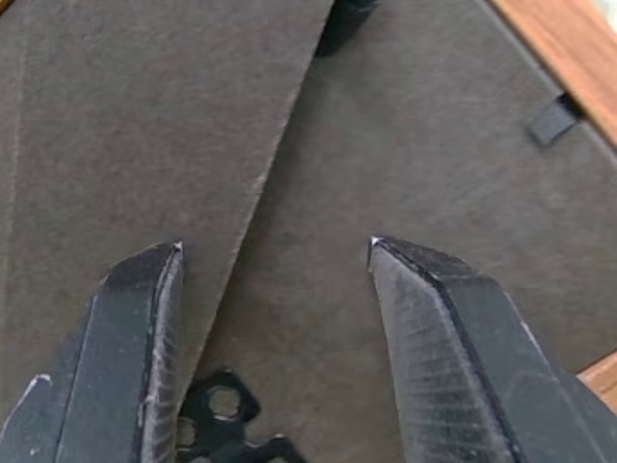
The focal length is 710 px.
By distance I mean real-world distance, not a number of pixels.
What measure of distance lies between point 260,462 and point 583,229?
62mm

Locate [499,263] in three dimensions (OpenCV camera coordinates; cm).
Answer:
(2.8, 0.5, 10.8)

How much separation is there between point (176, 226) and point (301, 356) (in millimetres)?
29

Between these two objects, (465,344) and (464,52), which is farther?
(464,52)

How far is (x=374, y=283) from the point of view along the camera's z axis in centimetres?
10.3

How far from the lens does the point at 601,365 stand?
0.108 m

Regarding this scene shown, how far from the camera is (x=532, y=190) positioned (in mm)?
107

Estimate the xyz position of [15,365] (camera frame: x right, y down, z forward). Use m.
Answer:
(-0.051, 0.024, 0.118)

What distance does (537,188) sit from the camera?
0.107 meters

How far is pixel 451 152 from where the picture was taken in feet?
0.352

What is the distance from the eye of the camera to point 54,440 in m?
0.061

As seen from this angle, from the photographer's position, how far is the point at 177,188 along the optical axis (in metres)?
0.107

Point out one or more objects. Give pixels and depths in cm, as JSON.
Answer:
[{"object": "fold-out stand", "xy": [181, 42], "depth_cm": 10.4}]

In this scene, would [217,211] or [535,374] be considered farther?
[217,211]

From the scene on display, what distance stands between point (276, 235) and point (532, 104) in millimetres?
42

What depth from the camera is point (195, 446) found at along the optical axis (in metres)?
0.120
